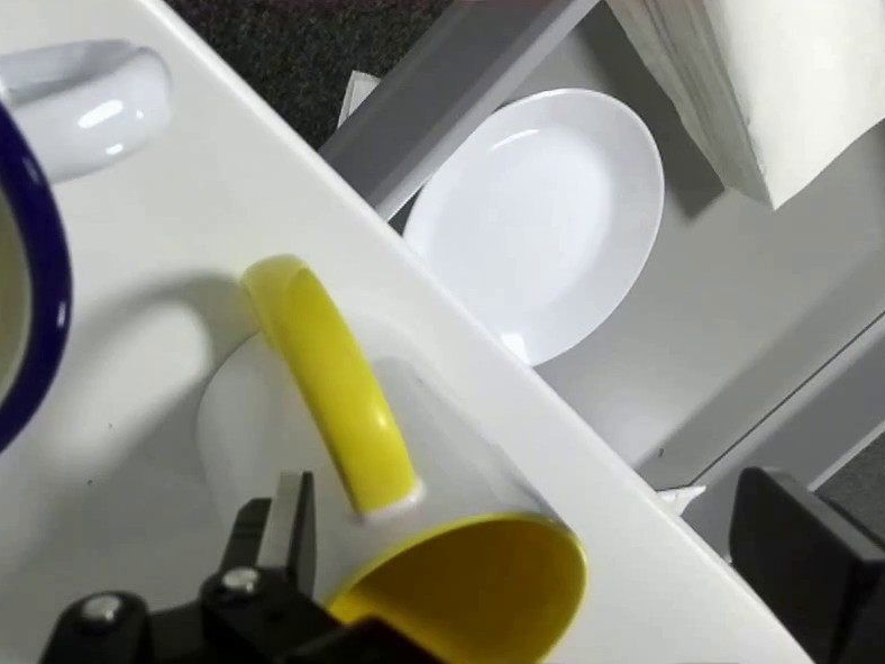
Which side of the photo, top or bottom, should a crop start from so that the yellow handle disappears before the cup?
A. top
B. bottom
A. top
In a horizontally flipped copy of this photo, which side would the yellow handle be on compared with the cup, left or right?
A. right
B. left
A. right
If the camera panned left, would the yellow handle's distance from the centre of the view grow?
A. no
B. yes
A. no
